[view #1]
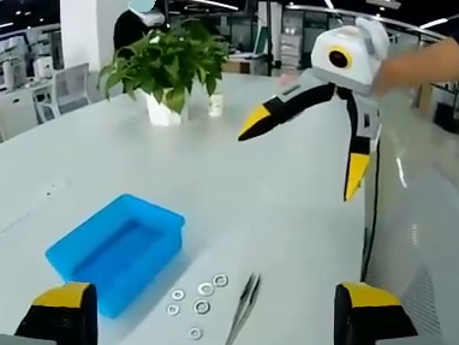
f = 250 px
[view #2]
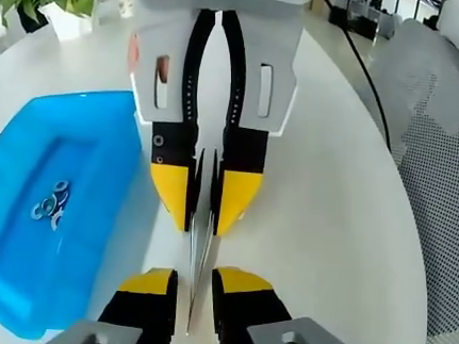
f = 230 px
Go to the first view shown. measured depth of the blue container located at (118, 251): 333 millimeters
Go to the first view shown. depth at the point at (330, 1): 4388 millimeters
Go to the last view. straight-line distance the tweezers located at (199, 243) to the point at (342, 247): 99 millimeters
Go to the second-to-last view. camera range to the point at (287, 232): 384 millimeters
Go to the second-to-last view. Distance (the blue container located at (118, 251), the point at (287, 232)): 259 millimeters
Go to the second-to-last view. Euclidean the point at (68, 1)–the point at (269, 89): 3271 millimeters
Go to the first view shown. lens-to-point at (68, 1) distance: 2384 millimeters
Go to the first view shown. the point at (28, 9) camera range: 3189 millimeters
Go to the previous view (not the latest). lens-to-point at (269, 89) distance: 1342 millimeters
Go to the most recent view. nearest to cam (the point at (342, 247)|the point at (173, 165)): the point at (173, 165)
